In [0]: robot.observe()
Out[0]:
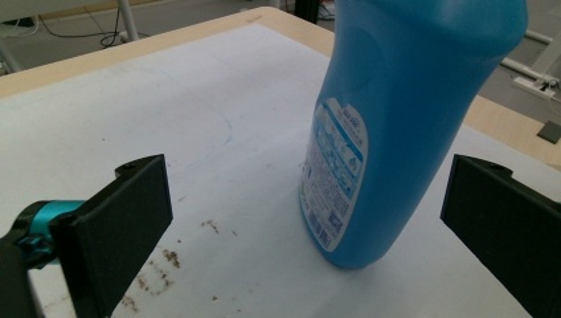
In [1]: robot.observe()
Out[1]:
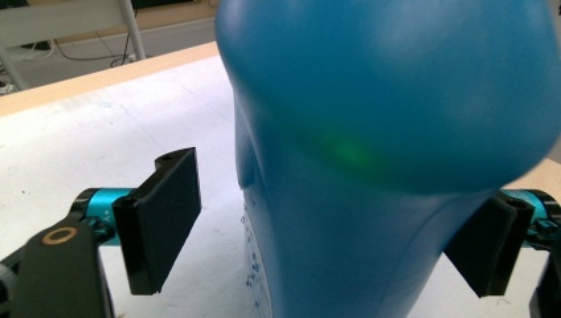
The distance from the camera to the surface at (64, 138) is 0.263 m.
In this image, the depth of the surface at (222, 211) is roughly 0.213 m.
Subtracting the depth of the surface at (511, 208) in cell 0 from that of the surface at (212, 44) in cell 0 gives 0.334 m.
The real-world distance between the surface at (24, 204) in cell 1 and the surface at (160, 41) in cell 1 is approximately 2.190 m.
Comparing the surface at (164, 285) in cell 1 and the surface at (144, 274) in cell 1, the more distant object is the surface at (164, 285) in cell 1.
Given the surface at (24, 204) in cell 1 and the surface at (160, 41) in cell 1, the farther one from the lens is the surface at (160, 41) in cell 1.
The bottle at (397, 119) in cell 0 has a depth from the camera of 0.110 m.
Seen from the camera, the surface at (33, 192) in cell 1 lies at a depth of 0.215 m.
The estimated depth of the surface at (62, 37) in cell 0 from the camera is 1.686 m.
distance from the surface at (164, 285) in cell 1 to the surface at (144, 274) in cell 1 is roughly 0.119 m
